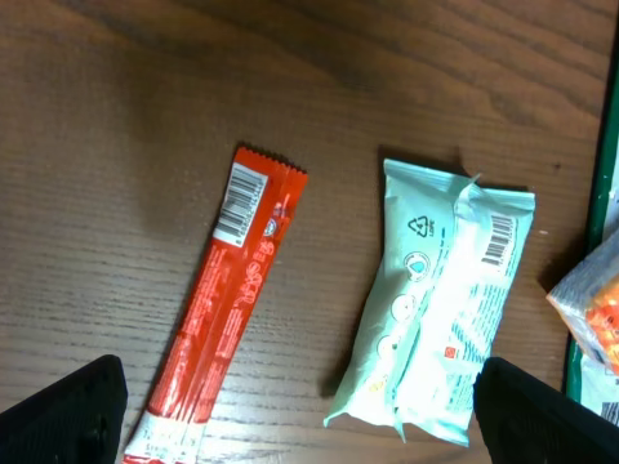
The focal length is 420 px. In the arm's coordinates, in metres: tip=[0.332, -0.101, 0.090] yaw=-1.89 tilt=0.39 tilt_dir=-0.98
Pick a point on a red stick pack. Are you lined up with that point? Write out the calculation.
Red stick pack: at (231, 303)
Spot straight below the gripper: (243, 277)
Gap right in the picture ≈ -0.005 m
Gap up in the picture ≈ -0.012 m
Picture right, in the arm's axes = (cos(yaw), sin(yaw)) = (cos(-1.89), sin(-1.89)) = (-0.314, -0.949)
Picture up, in the arm's axes = (-sin(yaw), cos(yaw)) = (0.949, -0.314)
Move = gap right * picture right + gap up * picture up = -0.005 * (-0.314, -0.949) + (-0.012) * (0.949, -0.314) = (-0.010, 0.009) m
Target = tip + move = (0.332, -0.101) + (-0.010, 0.009) = (0.322, -0.092) m
Length of the move = sqrt((-0.010)^2 + 0.009^2) = 0.013 m
Lined up (within 0.02 m)? 0.013 < 0.02, so yes
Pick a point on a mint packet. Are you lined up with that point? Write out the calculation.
Mint packet: at (436, 309)
Spot straight below the gripper: (243, 277)
Gap right in the picture ≈ 0.086 m
Gap up in the picture ≈ -0.015 m
Picture right, in the arm's axes = (cos(yaw), sin(yaw)) = (cos(-1.89), sin(-1.89)) = (-0.314, -0.949)
Picture up, in the arm's axes = (-sin(yaw), cos(yaw)) = (0.949, -0.314)
Move = gap right * picture right + gap up * picture up = 0.086 * (-0.314, -0.949) + (-0.015) * (0.949, -0.314) = (-0.041, -0.077) m
Target = tip + move = (0.332, -0.101) + (-0.041, -0.077) = (0.291, -0.178) m
Length of the move = sqrt((-0.041)^2 + (-0.077)^2) = 0.087 m
Lined up (within 0.02 m)? 0.087 >= 0.02, so no
